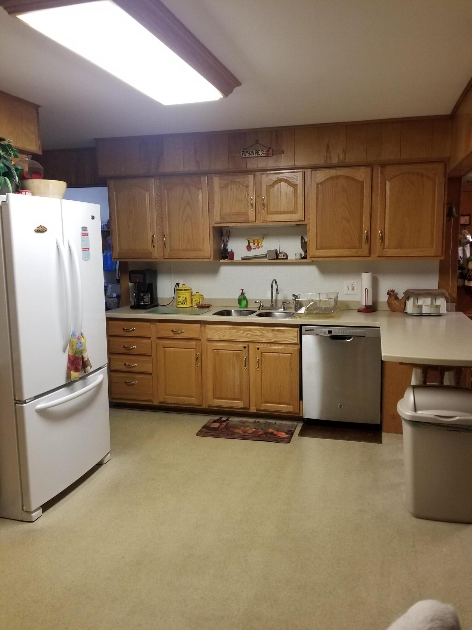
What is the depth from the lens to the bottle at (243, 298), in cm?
441.5
